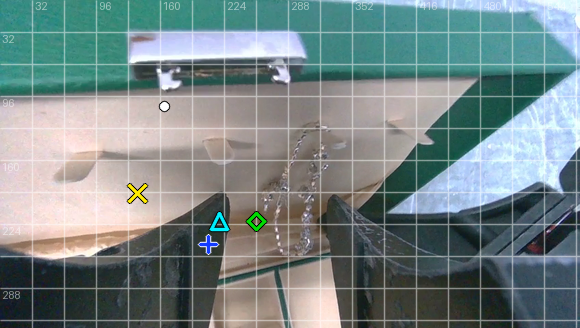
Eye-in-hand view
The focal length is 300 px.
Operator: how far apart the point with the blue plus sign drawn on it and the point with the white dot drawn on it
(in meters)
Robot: The straight-line distance between the point with the blue plus sign drawn on it and the point with the white dot drawn on it is 0.052 m.
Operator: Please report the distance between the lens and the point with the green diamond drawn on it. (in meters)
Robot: The distance from the camera to the point with the green diamond drawn on it is 0.204 m.
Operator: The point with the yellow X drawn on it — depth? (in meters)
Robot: In camera coordinates, the point with the yellow X drawn on it has a depth of 0.134 m.
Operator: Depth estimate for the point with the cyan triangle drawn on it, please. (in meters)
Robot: The estimated depth of the point with the cyan triangle drawn on it from the camera is 0.128 m.
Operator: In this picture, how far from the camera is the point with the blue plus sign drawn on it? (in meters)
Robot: The distance from the camera to the point with the blue plus sign drawn on it is 0.111 m.
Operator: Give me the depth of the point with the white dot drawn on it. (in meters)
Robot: The distance from the camera to the point with the white dot drawn on it is 0.093 m.
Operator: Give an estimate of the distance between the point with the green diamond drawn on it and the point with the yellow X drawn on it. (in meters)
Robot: The distance of the point with the green diamond drawn on it from the point with the yellow X drawn on it is about 0.088 m.
